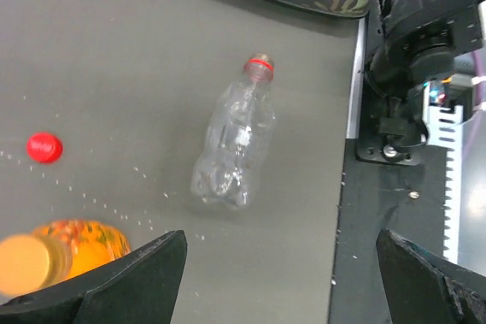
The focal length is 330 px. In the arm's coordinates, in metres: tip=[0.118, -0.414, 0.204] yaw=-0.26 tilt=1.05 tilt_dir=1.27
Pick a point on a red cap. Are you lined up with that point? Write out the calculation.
Red cap: pixel (44, 146)
Going straight down, the gripper lands at: (270, 249)
Error right in the picture ≈ -0.222 m
Error up in the picture ≈ 0.099 m
Picture right, in the arm's axes = (cos(yaw), sin(yaw)) = (cos(-0.26), sin(-0.26)) = (0.966, -0.257)
Picture up, in the arm's axes = (-sin(yaw), cos(yaw)) = (0.257, 0.966)
Move = error right × picture right + error up × picture up = -0.222 × (0.966, -0.257) + 0.099 × (0.257, 0.966) = (-0.189, 0.153) m
Goal = tip + move = (0.118, -0.414) + (-0.189, 0.153) = (-0.071, -0.261) m
Distance to move = √((-0.189)² + 0.153²) = 0.243 m
Lined up (within 0.02 m)? 0.243 ≥ 0.02, so no
